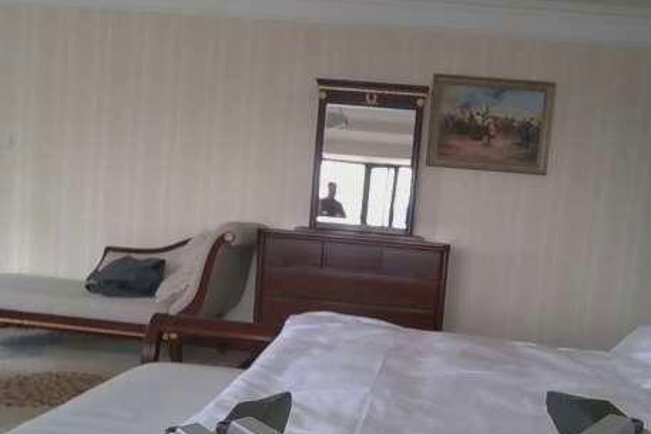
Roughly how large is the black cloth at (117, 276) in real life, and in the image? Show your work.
Real size ~ 43.3 cm
Opposite edges: (89, 276), (163, 276)
Size in the image = 163 - 89 = 74 px
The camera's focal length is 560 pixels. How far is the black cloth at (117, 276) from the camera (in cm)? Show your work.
Distance = focal length * real size / size in the image = 560 * 43.3 / 74 = 327.7 cm
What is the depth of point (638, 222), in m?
3.719
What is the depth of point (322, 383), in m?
1.155
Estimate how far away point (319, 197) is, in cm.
375.0
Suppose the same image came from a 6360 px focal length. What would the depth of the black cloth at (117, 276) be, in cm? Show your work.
Distance = focal length * real size / size in the image = 6360 * 43.3 / 74 = 3721.5 cm
